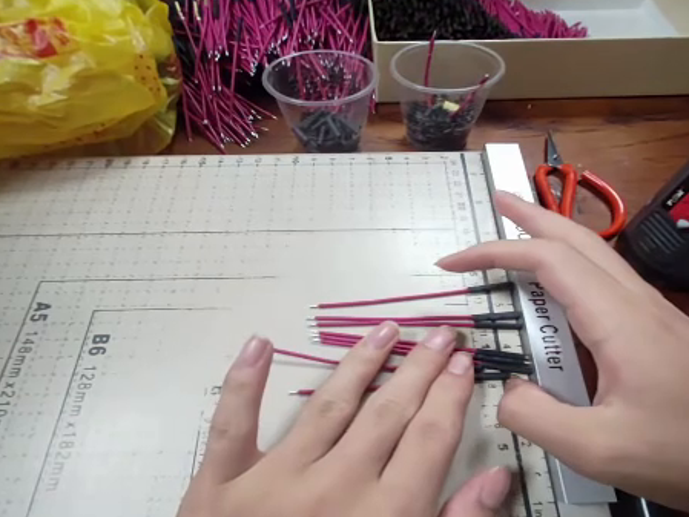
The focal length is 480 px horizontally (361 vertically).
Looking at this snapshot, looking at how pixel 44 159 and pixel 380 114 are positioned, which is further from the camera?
pixel 380 114

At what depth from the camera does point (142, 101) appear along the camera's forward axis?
11.00 inches

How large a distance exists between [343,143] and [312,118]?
0.101 ft

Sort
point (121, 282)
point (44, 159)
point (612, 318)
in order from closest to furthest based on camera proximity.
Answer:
point (612, 318) < point (121, 282) < point (44, 159)

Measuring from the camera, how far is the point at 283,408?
17.6 centimetres

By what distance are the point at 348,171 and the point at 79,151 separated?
17.4 centimetres

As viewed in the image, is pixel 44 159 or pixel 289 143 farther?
pixel 289 143

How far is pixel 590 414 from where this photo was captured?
0.125m

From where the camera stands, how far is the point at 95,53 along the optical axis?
243 millimetres

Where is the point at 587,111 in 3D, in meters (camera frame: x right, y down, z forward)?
(0.175, -0.138, 0.356)

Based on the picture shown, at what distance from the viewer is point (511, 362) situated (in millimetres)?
178

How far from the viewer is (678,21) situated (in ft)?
1.275

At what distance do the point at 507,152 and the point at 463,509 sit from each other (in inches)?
8.50

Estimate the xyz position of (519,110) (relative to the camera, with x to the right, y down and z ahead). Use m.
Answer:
(0.126, -0.137, 0.359)

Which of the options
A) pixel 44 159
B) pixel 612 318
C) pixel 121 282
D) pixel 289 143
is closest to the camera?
pixel 612 318

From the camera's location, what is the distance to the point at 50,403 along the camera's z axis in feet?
0.611

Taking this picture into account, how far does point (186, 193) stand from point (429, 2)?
25.3 centimetres

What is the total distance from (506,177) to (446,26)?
0.200m

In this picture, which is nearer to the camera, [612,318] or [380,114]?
[612,318]

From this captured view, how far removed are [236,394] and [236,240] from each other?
11.3cm

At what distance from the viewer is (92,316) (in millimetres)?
211

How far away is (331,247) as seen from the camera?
0.748ft

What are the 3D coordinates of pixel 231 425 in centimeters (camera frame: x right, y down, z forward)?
(-3.5, 6.8, 14.1)
